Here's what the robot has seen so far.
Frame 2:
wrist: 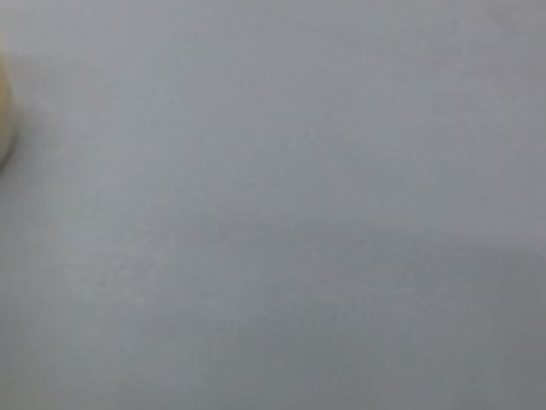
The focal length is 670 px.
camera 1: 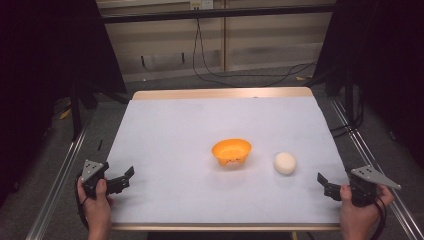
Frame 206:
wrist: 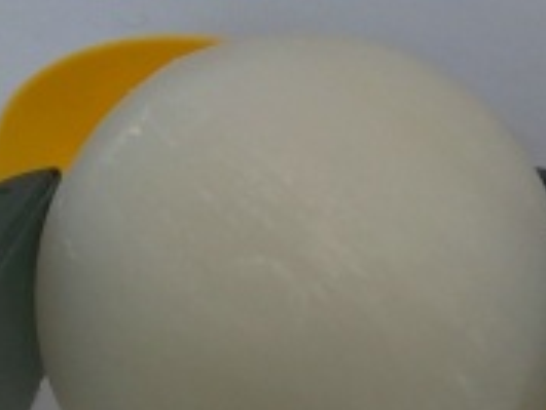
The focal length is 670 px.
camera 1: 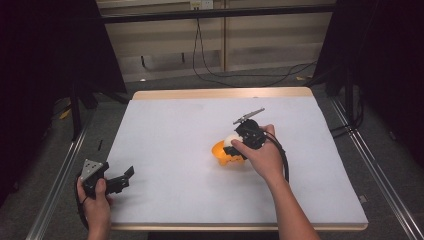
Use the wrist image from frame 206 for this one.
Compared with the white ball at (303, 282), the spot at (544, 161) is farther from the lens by 11 cm.
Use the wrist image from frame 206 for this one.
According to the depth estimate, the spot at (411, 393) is 7 cm from the camera.
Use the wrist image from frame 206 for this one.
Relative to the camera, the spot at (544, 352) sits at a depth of 7 cm.
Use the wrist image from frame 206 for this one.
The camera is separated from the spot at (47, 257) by 7 cm.
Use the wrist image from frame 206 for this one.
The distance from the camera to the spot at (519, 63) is 19 cm.
